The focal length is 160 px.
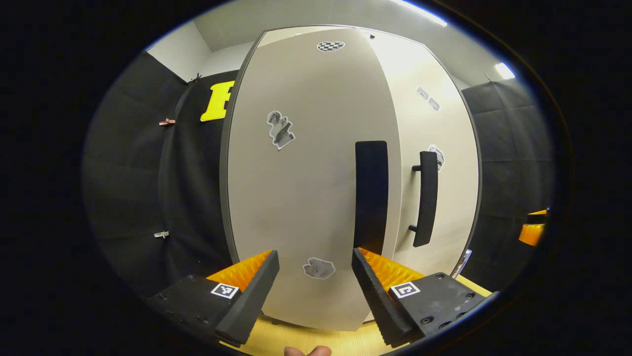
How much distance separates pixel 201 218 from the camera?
0.540 meters

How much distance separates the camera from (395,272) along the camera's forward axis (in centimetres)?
9.1

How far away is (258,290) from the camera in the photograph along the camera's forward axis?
0.268 ft

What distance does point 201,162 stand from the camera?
0.541m

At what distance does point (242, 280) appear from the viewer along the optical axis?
0.271 feet

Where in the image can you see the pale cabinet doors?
(306, 163)

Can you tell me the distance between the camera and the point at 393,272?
9.2cm

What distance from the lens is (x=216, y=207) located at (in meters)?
0.545

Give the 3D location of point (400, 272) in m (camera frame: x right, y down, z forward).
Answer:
(0.066, 0.081, 0.090)

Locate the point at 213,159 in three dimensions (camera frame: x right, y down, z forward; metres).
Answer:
(-0.416, -0.097, 0.545)

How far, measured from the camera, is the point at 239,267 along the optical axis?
0.100m

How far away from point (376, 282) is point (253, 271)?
0.095m
